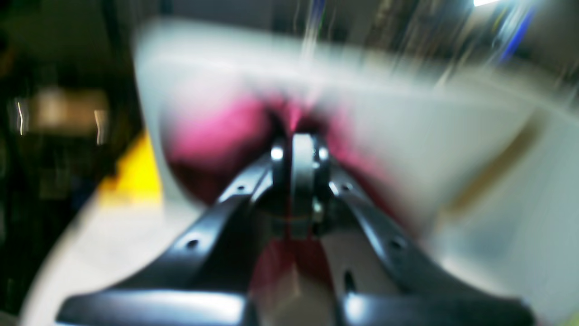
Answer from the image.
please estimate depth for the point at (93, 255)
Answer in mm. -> 486 mm
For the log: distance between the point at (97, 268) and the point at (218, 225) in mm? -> 565 mm
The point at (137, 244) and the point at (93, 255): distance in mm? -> 77 mm
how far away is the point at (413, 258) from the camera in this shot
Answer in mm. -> 57 mm
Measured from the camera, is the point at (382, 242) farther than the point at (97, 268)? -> No
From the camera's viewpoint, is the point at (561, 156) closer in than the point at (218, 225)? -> No
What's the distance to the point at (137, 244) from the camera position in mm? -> 517 mm
